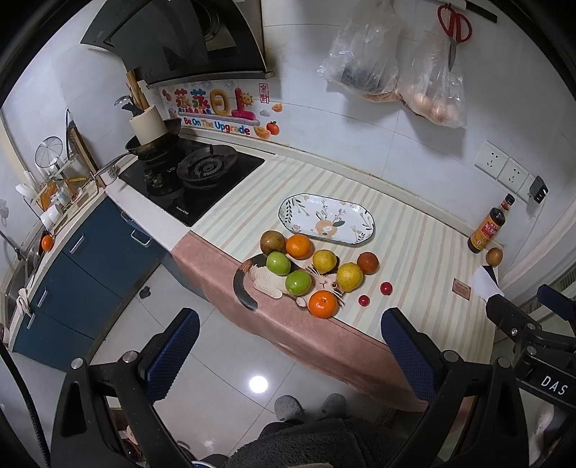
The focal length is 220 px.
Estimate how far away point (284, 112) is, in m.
0.690
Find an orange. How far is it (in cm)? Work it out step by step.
Location: (323, 304)
Endpoints: (310, 297), (336, 310)
Span in pixels = √((336 − 310)² + (310 − 297)²) = 29 px
Actual span ≈ 6.4 cm
Depth = focal length × actual span ÷ span in pixels = 220 × 6.4 ÷ 29 = 48.6 cm
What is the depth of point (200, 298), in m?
1.319
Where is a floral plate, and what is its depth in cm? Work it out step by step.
Location: (316, 216)
Endpoints: (279, 209), (373, 228)
Span in pixels = √((373 − 279)² + (228 − 209)²) = 96 px
Actual span ≈ 27.9 cm
Depth = focal length × actual span ÷ span in pixels = 220 × 27.9 ÷ 96 = 63.9 cm
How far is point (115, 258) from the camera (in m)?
1.045
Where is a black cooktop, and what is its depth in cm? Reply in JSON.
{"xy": [154, 178], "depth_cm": 74.7}
